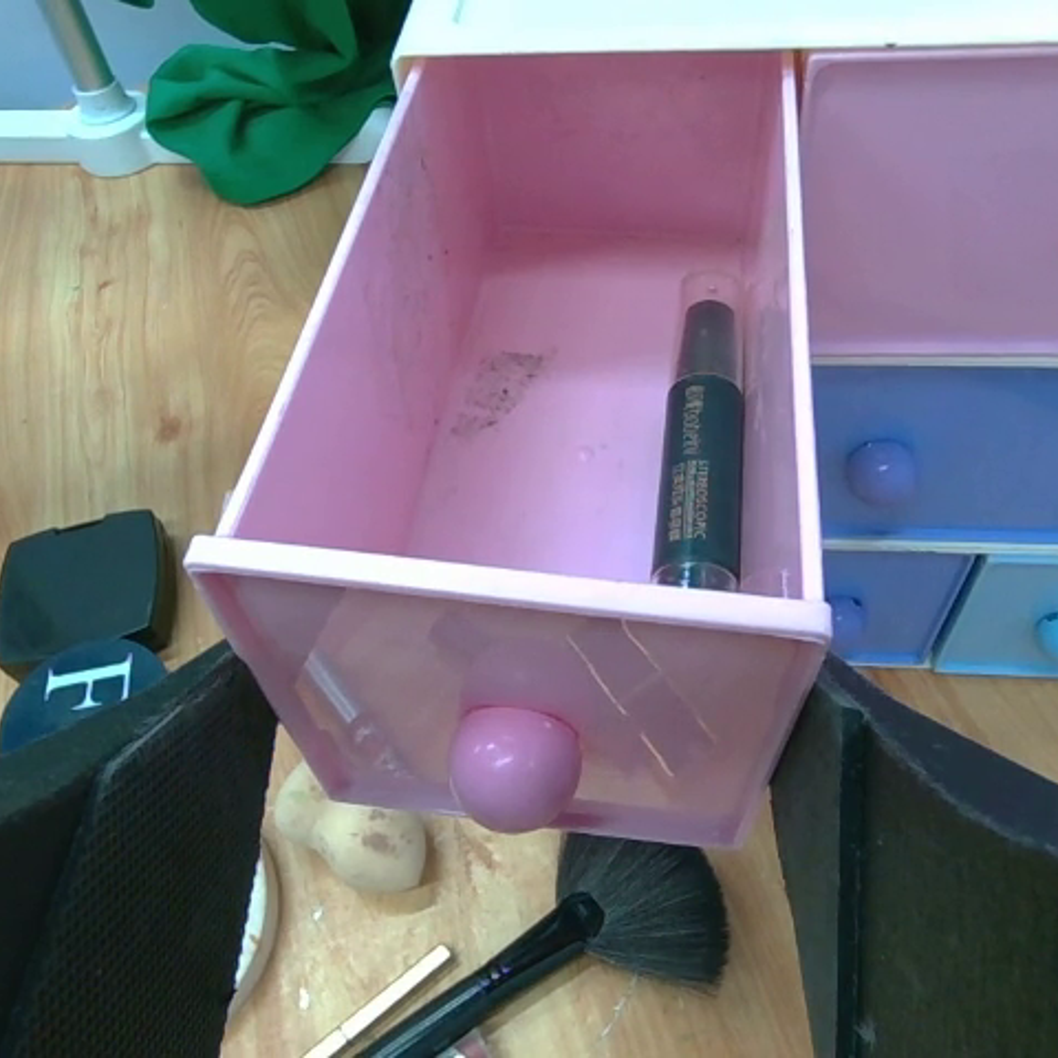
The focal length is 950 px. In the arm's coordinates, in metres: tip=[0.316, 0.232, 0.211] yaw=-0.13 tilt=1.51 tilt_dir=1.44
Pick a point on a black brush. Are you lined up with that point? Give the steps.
Black brush: pixel (635, 915)
Going straight down, the gripper lands at: (573, 942)
Gap right in the picture ≈ 0.020 m
Gap up in the picture ≈ 0.007 m
Picture right, in the arm's axes = (cos(yaw), sin(yaw)) = (cos(-0.13), sin(-0.13)) = (0.992, -0.130)
Picture up, in the arm's axes = (-sin(yaw), cos(yaw)) = (0.130, 0.992)
Move = gap right * picture right + gap up * picture up = 0.020 * (0.992, -0.130) + 0.007 * (0.130, 0.992) = (0.021, 0.004) m
Goal = tip + move = (0.316, 0.232) + (0.021, 0.004) = (0.337, 0.236) m
Distance to move = sqrt(0.021^2 + 0.004^2) = 0.021 m
Lined up (within 0.02 m)? 0.021 >= 0.02, so no
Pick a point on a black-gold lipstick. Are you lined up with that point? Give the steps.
Black-gold lipstick: pixel (702, 468)
Going straight down, the gripper lands at: (573, 942)
Gap right in the picture ≈ 0.031 m
Gap up in the picture ≈ 0.041 m
Picture right, in the arm's axes = (cos(yaw), sin(yaw)) = (cos(-0.13), sin(-0.13)) = (0.992, -0.130)
Picture up, in the arm's axes = (-sin(yaw), cos(yaw)) = (0.130, 0.992)
Move = gap right * picture right + gap up * picture up = 0.031 * (0.992, -0.130) + 0.041 * (0.130, 0.992) = (0.036, 0.037) m
Goal = tip + move = (0.316, 0.232) + (0.036, 0.037) = (0.352, 0.269) m
Distance to move = sqrt(0.036^2 + 0.037^2) = 0.052 m
Lined up (within 0.02 m)? 0.052 >= 0.02, so no
